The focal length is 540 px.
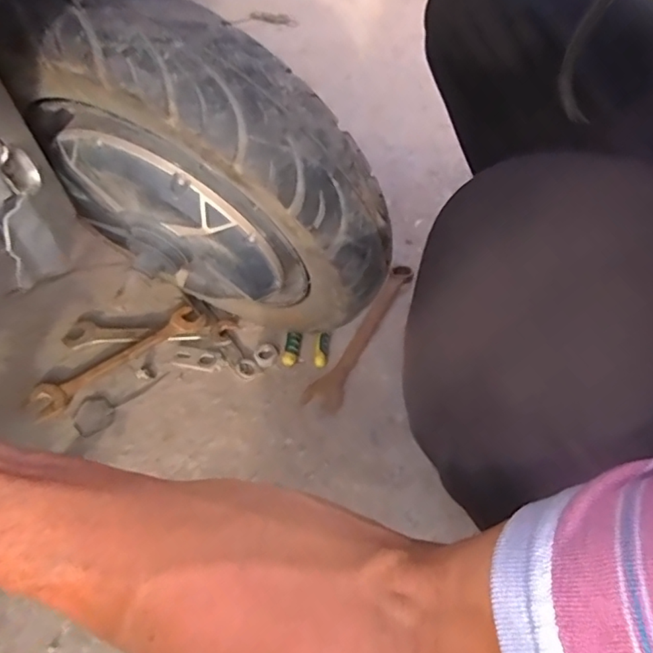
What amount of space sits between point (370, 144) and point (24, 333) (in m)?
0.650

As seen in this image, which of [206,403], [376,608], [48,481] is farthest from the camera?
[206,403]

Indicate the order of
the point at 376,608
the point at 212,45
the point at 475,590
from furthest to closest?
the point at 212,45, the point at 376,608, the point at 475,590

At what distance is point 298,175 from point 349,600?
26.0 cm

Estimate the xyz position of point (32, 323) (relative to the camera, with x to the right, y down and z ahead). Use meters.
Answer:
(-0.350, -0.003, 0.667)

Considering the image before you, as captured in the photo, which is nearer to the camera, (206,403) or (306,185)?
(306,185)

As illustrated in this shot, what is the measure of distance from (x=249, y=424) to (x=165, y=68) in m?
0.350

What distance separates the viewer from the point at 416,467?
532 mm

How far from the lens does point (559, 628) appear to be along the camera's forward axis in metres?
0.140

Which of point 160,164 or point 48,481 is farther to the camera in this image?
point 160,164

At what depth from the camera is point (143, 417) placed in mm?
572

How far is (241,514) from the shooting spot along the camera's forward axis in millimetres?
237

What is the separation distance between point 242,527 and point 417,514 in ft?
1.048

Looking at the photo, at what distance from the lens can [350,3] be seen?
1544 millimetres

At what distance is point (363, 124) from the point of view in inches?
41.44

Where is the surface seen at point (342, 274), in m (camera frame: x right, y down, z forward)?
(0.014, -0.041, 0.433)

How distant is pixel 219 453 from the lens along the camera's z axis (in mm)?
547

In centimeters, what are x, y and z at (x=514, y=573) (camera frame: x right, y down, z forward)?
(5.7, 7.5, 15.8)

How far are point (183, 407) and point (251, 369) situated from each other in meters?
0.084

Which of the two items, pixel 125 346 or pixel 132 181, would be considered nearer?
pixel 132 181

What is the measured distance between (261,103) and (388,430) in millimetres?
344

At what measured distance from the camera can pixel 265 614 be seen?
0.202 metres

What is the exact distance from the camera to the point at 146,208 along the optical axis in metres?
0.455
